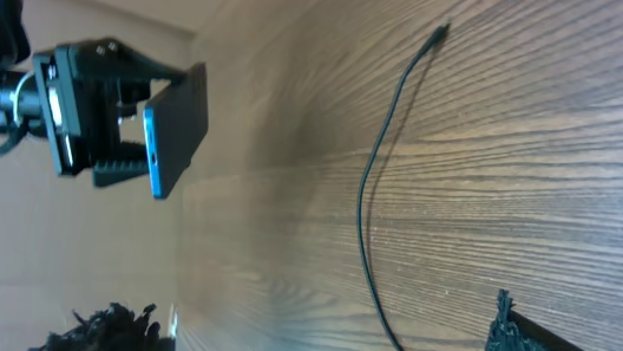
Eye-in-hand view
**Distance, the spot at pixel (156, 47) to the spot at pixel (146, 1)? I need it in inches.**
5.5 inches.

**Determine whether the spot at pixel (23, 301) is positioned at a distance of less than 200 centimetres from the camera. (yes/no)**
Yes.

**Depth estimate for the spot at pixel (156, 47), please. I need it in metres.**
0.978 metres.

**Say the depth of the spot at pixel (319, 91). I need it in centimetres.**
49.1 centimetres.

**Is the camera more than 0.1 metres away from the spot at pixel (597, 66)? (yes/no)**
Yes.

